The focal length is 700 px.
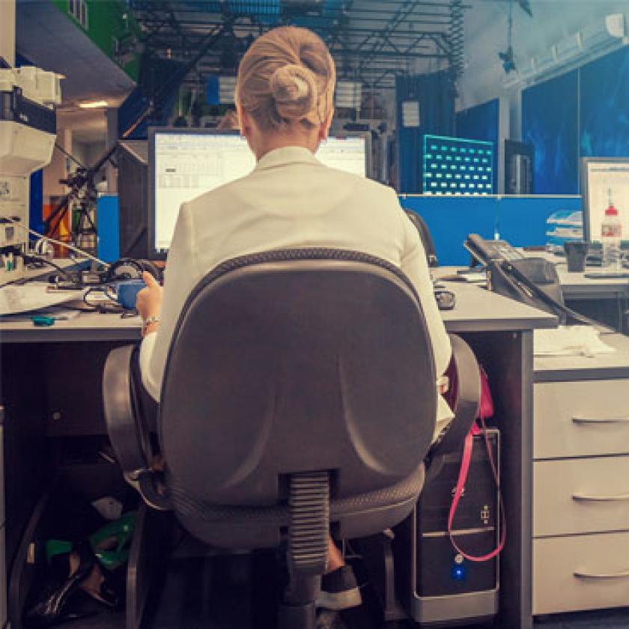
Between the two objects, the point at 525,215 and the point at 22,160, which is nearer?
the point at 22,160

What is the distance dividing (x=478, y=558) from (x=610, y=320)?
1.10 m

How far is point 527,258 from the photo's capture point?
2.02 m

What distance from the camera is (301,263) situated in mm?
847

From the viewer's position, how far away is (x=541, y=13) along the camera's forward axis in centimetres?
748

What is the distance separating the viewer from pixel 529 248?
2.95 meters

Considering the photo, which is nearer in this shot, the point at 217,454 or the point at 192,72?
the point at 217,454

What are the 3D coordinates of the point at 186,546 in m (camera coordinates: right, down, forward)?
(-0.38, 0.70, 2.12)

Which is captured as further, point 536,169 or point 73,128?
point 73,128

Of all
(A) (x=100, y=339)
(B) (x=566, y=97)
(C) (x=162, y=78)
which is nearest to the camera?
(A) (x=100, y=339)

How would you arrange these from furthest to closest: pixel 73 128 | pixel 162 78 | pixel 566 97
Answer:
1. pixel 73 128
2. pixel 162 78
3. pixel 566 97

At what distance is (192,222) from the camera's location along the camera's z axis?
0.97m

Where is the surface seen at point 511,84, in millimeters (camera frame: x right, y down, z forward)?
(2210, -2579, 7867)

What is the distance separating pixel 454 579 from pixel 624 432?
0.52 metres

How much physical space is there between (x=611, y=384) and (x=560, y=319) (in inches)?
13.5

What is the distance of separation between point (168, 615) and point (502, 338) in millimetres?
1081

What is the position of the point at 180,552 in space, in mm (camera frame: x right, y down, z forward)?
(-400, 711, 2102)

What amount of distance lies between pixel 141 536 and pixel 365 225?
1.10m

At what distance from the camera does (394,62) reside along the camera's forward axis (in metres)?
9.88

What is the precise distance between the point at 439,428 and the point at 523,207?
2.64m

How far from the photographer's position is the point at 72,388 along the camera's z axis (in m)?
1.97

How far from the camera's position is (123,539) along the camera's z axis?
1874 millimetres

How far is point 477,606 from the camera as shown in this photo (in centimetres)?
164
